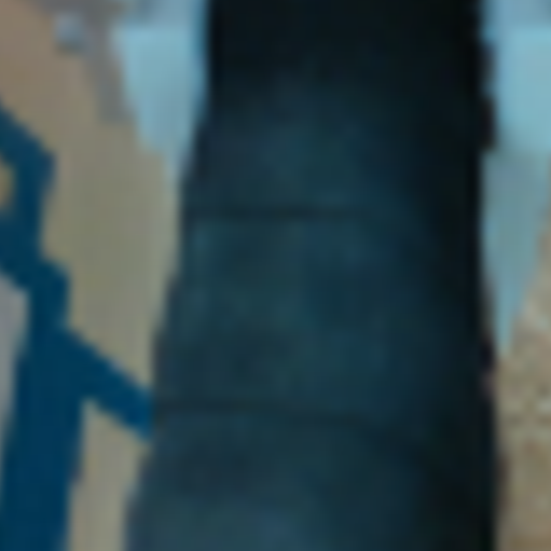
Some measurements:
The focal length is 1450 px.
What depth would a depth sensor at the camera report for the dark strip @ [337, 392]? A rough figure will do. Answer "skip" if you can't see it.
126 mm

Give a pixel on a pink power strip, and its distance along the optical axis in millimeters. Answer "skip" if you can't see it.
skip

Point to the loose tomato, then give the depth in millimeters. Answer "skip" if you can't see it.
skip

